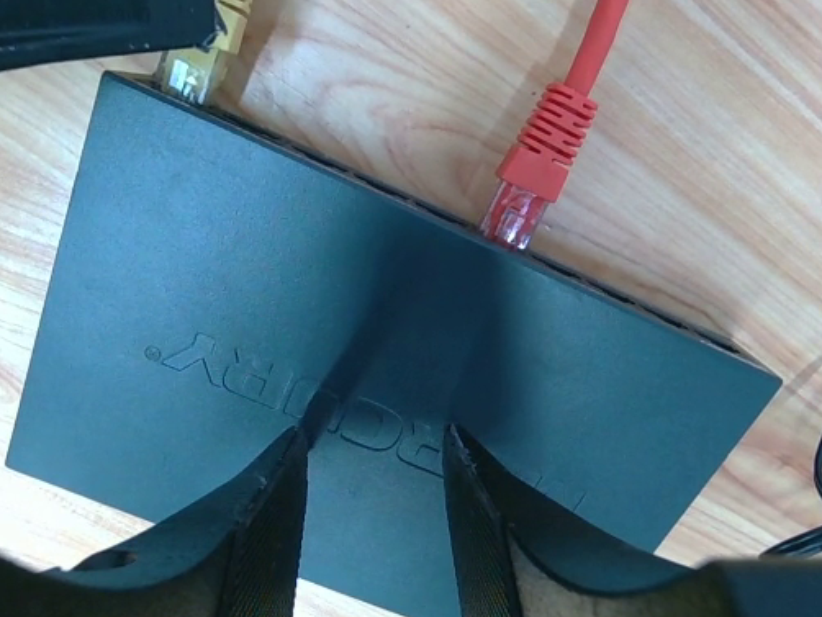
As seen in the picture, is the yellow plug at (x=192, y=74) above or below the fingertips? Above.
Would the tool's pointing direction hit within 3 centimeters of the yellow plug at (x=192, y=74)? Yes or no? No.
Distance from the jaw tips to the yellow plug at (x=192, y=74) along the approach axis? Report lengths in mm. 45 millimeters.
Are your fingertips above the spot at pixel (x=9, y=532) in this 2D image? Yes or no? Yes.
